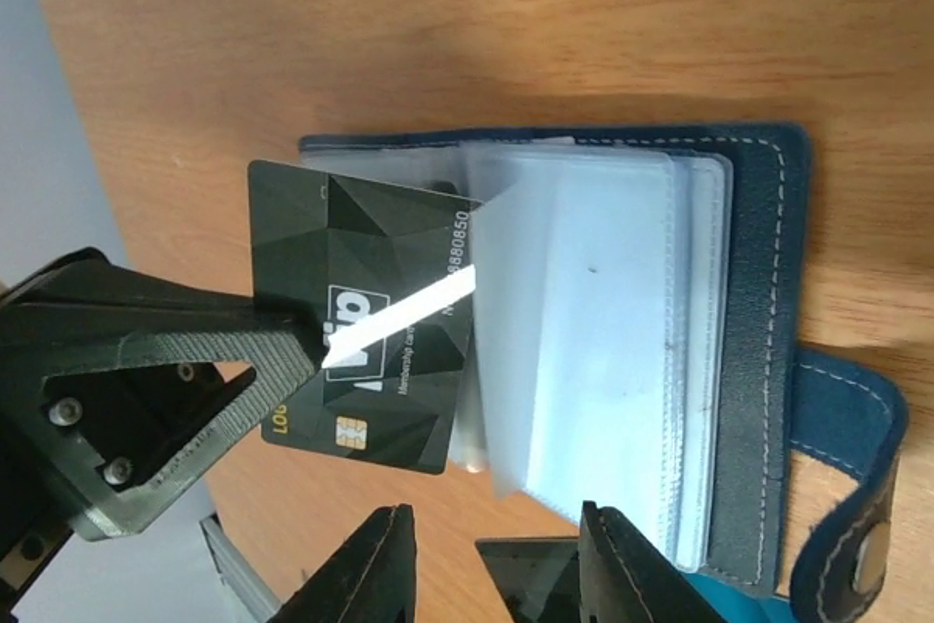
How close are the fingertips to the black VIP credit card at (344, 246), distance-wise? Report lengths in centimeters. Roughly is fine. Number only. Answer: 8
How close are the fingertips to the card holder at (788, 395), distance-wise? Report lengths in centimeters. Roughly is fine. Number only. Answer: 6
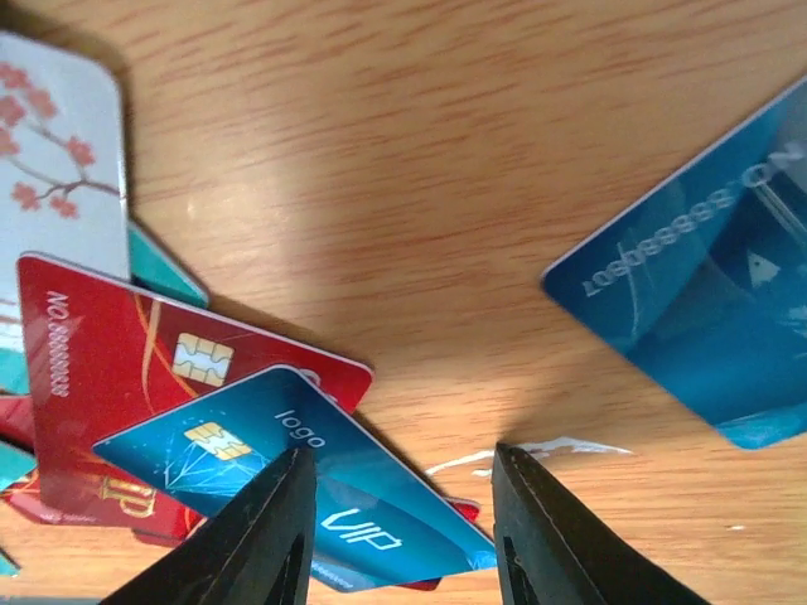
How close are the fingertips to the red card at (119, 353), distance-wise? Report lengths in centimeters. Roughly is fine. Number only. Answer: 5
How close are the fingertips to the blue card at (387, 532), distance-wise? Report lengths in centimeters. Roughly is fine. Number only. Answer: 3
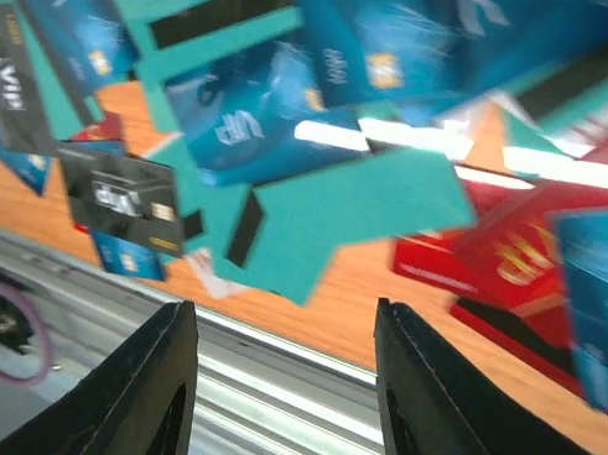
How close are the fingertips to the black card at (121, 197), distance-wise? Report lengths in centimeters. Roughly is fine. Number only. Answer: 19
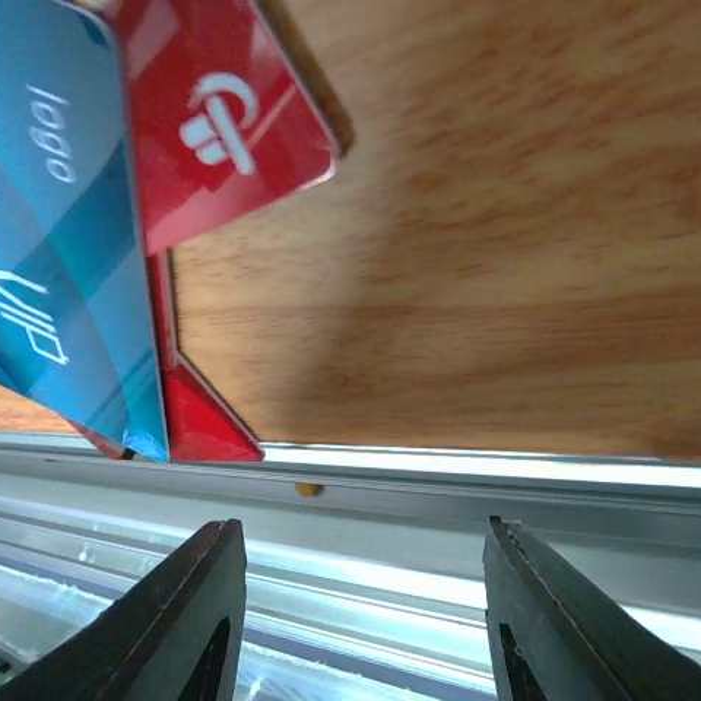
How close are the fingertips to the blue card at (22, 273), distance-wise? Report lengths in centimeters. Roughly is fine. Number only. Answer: 7
